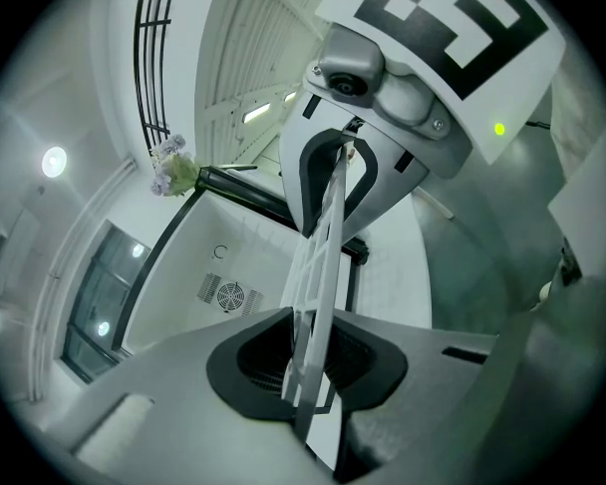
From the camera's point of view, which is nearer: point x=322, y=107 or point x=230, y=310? point x=322, y=107
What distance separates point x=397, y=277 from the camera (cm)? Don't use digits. thirty centimetres
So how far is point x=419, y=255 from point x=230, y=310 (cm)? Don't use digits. fifty-two centimetres
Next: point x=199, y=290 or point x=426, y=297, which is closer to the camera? point x=426, y=297
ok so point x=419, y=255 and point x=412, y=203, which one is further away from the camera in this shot point x=412, y=203
